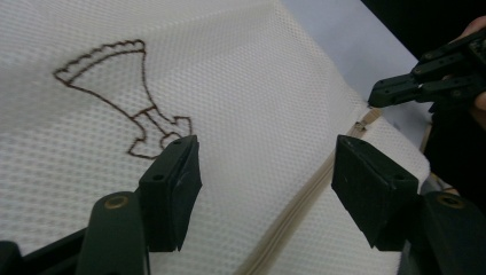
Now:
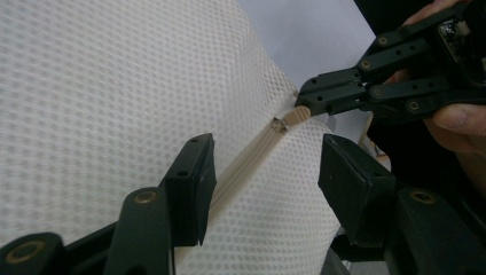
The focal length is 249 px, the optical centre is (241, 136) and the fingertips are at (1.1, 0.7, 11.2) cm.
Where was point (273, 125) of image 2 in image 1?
[356, 127]
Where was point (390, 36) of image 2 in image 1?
[433, 52]
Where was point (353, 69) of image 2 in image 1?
[409, 74]
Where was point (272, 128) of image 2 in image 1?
[356, 128]
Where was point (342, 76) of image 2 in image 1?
[401, 78]
